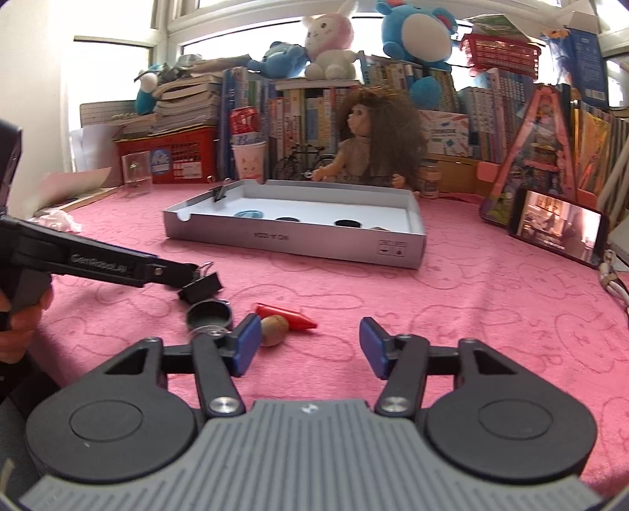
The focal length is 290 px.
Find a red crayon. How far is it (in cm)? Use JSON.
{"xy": [298, 322], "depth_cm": 18.9}
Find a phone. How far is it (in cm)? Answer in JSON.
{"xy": [545, 213], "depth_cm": 32.5}
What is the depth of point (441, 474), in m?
0.04
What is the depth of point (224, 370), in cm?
7.1
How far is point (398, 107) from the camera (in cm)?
47.0
